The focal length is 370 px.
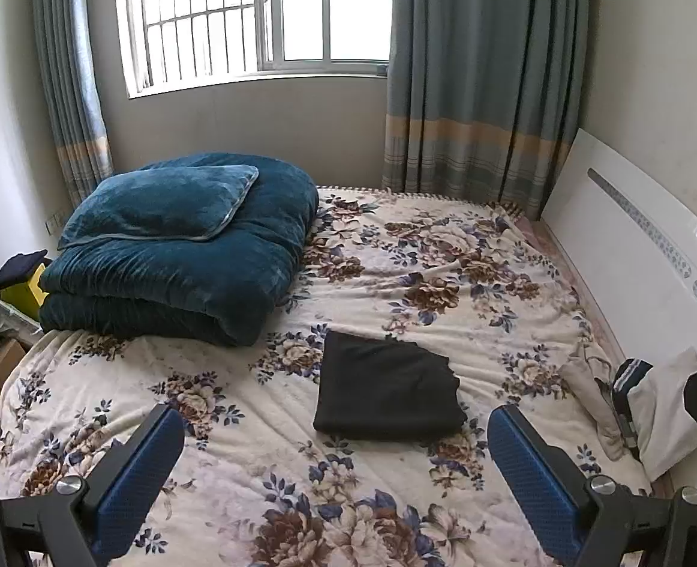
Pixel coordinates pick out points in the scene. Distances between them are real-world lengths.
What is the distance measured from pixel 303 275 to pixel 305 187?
12.99 inches

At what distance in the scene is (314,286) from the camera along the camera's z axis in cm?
101.7

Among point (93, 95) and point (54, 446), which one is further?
point (93, 95)

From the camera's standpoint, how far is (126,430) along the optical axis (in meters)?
0.63

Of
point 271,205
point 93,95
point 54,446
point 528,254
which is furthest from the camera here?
point 93,95

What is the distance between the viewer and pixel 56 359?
752 mm

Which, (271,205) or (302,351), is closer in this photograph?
(302,351)

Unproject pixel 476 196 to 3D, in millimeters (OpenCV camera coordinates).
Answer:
(599, -406, 1612)

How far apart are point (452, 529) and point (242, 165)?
113.9 cm

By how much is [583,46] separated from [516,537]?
1690 mm

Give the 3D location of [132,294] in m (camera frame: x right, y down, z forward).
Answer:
(-0.521, 0.023, 0.780)

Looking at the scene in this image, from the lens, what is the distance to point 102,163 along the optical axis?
151.6cm

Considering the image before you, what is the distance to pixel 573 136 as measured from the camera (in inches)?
50.75

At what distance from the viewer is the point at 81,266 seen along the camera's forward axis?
0.80 m

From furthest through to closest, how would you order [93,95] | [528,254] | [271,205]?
[93,95], [528,254], [271,205]

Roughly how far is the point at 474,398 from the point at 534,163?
117.9 cm

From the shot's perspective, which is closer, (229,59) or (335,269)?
(335,269)

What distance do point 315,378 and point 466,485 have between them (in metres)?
0.40

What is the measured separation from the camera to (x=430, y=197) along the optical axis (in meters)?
1.46

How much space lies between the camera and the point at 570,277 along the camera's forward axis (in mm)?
1132

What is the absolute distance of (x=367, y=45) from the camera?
1.41 m

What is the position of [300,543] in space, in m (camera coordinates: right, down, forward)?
(-0.077, 0.439, 0.506)

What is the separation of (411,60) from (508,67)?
40.0cm
